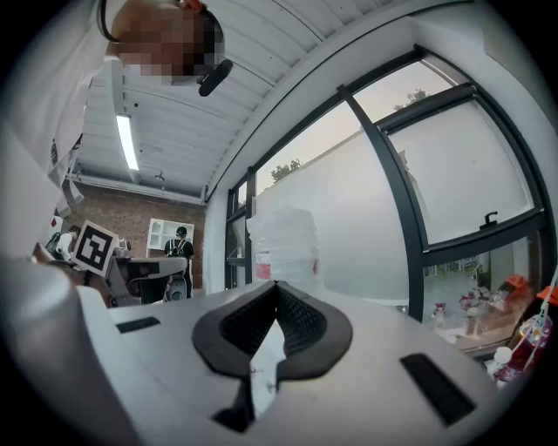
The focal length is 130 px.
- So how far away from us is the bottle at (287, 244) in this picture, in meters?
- 0.420 m
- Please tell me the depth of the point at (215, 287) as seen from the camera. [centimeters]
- 204.7 cm
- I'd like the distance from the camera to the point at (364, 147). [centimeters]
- 79.9 cm
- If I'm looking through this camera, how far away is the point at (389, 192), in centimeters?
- 65.7 cm
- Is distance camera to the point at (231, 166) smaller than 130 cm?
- no
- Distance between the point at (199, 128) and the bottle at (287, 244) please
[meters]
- 2.070 m
